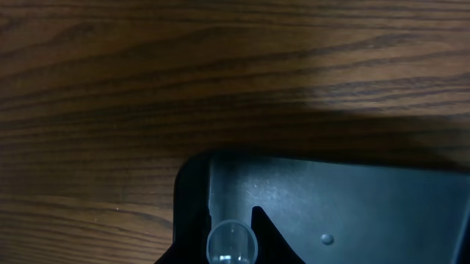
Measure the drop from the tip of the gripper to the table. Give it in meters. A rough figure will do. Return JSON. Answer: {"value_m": 0.06}
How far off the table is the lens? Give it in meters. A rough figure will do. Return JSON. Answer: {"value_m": 0.15}
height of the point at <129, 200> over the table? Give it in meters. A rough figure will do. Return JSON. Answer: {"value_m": 0.00}
